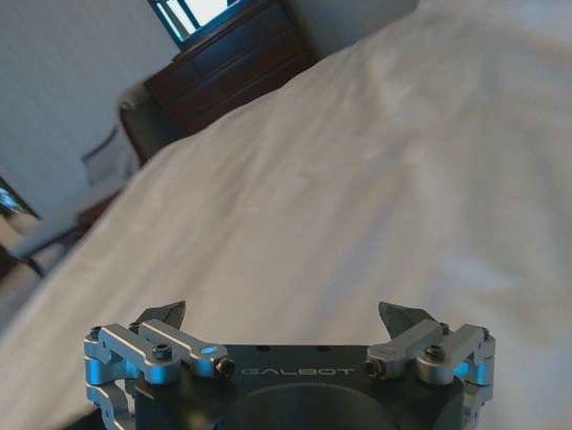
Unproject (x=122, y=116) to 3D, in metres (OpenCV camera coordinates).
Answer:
(-1.127, -0.679, 2.751)

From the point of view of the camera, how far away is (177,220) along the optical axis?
78.2cm

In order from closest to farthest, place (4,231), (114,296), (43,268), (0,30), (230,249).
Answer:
(230,249) → (114,296) → (0,30) → (43,268) → (4,231)

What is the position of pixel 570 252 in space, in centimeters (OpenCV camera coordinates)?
(20.9, 2.7, 31.0)

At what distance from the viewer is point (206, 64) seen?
279.7 centimetres

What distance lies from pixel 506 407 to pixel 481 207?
0.627ft

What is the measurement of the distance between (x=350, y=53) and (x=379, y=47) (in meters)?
0.17

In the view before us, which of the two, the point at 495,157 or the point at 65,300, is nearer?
the point at 495,157

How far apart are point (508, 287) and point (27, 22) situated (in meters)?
3.98

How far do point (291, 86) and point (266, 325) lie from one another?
98.3 centimetres

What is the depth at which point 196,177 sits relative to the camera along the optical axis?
0.94m

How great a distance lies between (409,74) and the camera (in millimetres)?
724

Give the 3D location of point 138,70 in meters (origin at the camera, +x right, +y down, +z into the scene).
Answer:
(-1.227, -1.198, 3.316)

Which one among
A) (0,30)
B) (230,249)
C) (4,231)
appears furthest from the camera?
(4,231)

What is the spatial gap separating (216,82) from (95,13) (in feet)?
3.99

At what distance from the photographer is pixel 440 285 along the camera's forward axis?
0.35 metres

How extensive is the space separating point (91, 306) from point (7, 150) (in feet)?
12.97

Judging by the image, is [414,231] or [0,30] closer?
[414,231]

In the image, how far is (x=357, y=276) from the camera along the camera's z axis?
410mm

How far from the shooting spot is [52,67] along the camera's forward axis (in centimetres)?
334.0

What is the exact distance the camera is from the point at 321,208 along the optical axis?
1.769 ft

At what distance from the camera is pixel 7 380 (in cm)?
61.7

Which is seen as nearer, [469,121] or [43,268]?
[469,121]
